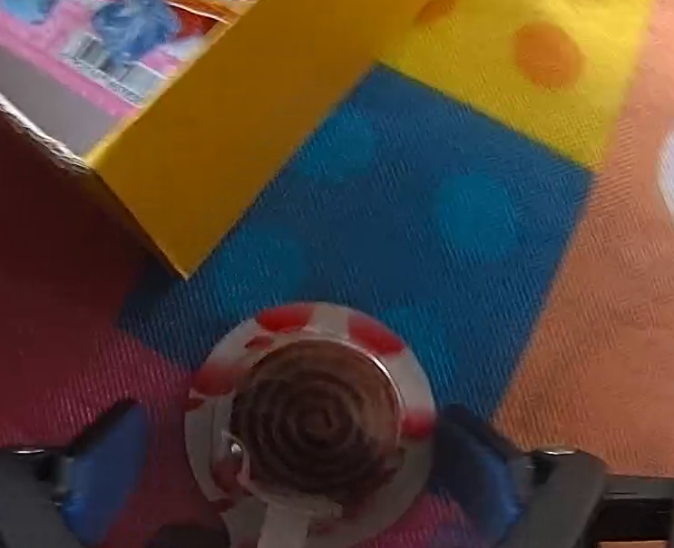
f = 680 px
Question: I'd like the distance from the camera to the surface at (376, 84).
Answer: It's roughly 18.2 centimeters from the lens.

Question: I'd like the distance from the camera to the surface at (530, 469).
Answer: It's roughly 9.8 centimeters from the lens.

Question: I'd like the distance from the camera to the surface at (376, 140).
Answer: It's roughly 17.9 centimeters from the lens.

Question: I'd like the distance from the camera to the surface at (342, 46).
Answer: It's roughly 15.3 centimeters from the lens.

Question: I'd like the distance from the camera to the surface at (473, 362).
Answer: It's roughly 16.7 centimeters from the lens.

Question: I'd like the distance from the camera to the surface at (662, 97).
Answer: It's roughly 18.8 centimeters from the lens.

